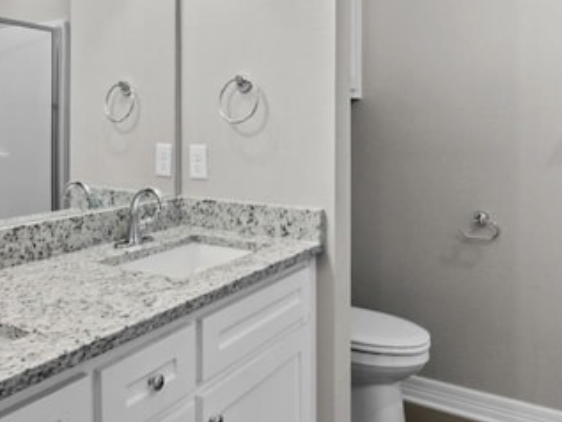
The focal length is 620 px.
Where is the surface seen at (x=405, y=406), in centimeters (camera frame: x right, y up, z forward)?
(55, -88, 287)

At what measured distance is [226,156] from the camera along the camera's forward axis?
2049 mm

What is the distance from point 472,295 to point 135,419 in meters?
1.92

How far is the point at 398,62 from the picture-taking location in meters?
2.80

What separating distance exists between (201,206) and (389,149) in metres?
1.10

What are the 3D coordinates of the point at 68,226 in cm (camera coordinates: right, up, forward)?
(-61, -4, 173)

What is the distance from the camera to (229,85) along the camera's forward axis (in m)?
2.01

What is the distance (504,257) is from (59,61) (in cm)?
192

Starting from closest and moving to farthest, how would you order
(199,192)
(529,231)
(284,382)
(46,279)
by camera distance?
(46,279), (284,382), (199,192), (529,231)

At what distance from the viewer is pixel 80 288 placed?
136 cm

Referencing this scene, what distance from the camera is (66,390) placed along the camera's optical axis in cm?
99

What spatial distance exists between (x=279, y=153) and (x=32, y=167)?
740 mm

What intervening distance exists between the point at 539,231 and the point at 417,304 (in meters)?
0.61

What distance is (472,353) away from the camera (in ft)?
9.07

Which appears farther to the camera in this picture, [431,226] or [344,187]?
[431,226]

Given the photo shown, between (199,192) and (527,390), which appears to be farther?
(527,390)

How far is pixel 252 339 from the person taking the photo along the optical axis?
5.10ft

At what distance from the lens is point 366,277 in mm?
2967

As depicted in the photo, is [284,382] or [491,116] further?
[491,116]

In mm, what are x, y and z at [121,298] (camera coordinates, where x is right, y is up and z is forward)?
(-335, -183, 1273)

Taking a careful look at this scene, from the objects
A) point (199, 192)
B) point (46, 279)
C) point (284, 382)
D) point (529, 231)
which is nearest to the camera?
point (46, 279)

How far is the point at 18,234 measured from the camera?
1.56 meters

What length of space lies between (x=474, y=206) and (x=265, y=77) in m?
1.22
